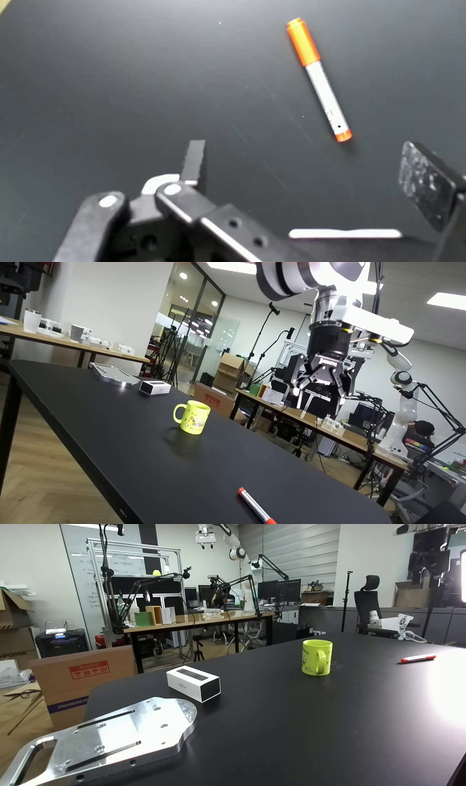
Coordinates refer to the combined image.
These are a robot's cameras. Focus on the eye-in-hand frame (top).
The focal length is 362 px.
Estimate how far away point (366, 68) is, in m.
0.388
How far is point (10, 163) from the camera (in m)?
0.479
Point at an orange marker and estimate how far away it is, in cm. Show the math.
Pixel: (326, 94)
Edges: (293, 19), (345, 141)
Apparent span = √((345 − 293)² + (141 − 19)²) = 133 px
Real span ≈ 14.1 cm
Depth = focal length × real span ÷ apparent span = 362 × 14.1 ÷ 133 = 38.4 cm
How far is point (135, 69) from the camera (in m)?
0.428
